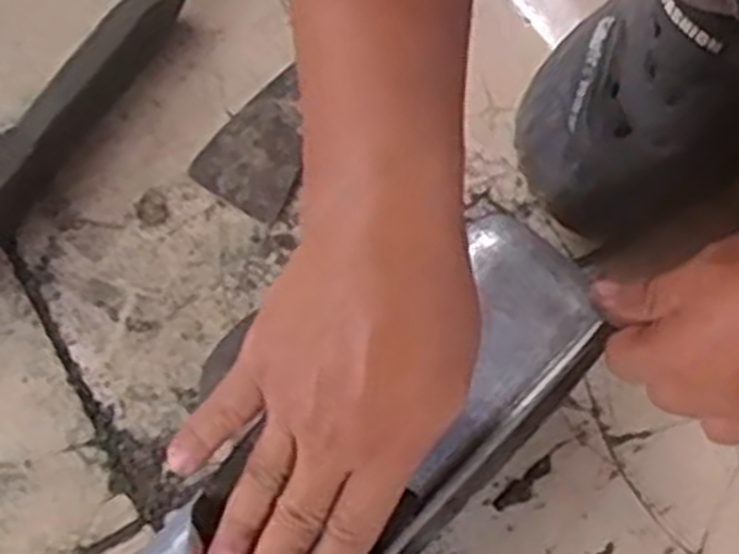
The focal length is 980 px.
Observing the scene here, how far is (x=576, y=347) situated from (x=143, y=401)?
0.806ft

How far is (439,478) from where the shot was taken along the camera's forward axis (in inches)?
15.75

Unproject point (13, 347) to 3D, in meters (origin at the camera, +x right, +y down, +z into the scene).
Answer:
(-0.191, 0.039, 0.546)

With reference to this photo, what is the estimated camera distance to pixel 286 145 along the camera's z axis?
0.567 m

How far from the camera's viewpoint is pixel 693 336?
1.202 feet

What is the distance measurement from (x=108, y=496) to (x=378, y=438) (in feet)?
0.728

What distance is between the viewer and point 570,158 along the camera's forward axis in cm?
51.9

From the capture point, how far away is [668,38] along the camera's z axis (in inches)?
19.48

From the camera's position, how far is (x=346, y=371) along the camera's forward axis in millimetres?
350

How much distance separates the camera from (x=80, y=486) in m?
0.524

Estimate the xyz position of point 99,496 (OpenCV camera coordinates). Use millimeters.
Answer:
(-140, 115, 522)

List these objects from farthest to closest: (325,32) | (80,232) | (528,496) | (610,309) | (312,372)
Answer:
1. (80,232)
2. (528,496)
3. (610,309)
4. (312,372)
5. (325,32)

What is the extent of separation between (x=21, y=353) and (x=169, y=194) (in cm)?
11.8

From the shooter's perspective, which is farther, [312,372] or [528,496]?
[528,496]

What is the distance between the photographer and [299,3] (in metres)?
0.313

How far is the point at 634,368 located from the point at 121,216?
0.312 metres

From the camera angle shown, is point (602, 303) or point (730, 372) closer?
point (730, 372)

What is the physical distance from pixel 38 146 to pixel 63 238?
5.2 cm

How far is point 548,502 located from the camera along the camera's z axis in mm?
509

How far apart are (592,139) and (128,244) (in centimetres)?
26.4

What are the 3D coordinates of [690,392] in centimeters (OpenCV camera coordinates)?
(12.6, 4.5, 37.4)

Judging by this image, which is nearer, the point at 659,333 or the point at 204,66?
the point at 659,333

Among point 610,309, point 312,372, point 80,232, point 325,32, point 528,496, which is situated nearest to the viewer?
point 325,32
